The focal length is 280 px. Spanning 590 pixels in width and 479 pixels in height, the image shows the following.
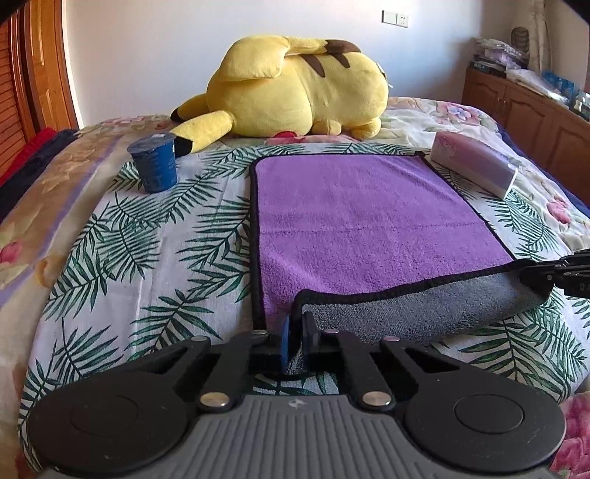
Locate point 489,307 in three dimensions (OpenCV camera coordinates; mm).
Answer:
(154, 42, 179)

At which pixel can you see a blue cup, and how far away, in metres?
(155, 162), 0.284 metres

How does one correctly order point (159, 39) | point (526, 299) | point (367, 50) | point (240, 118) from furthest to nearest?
1. point (367, 50)
2. point (159, 39)
3. point (240, 118)
4. point (526, 299)

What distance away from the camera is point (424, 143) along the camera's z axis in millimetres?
526

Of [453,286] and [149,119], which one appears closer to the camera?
[453,286]

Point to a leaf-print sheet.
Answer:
(155, 258)

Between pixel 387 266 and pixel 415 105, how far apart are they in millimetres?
761

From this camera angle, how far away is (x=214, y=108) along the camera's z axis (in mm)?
440

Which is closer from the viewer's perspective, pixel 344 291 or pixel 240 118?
pixel 344 291

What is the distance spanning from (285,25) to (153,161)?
4.270ft

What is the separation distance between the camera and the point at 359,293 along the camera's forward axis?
202 millimetres

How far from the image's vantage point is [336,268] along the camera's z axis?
0.726 ft

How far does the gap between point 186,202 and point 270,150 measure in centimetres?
16.9

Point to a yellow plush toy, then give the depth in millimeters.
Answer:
(295, 88), 442 millimeters

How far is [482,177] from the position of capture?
351 mm

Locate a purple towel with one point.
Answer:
[361,217]

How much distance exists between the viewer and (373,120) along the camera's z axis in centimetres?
51.8

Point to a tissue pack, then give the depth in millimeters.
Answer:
(476, 165), 351 millimeters

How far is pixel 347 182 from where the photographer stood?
0.326 meters

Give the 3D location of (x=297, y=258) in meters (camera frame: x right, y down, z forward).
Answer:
(0.000, 0.003, 0.227)

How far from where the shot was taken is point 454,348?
0.557 ft

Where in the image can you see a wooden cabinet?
[527,110]

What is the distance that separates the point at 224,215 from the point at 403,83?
159.0 centimetres
